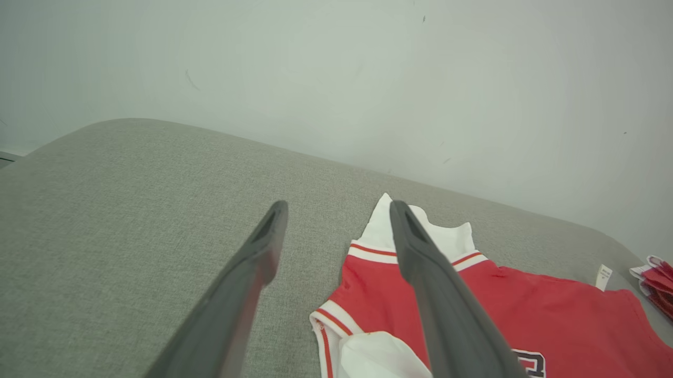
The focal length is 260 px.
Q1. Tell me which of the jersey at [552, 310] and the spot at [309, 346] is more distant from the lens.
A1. The jersey at [552, 310].

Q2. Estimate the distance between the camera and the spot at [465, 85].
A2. 497 mm.

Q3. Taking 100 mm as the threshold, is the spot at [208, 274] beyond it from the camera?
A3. Yes.

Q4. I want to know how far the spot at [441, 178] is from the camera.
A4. 614 mm.

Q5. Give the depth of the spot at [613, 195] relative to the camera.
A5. 636 mm.

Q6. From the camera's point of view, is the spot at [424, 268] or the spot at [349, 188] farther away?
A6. The spot at [349, 188].

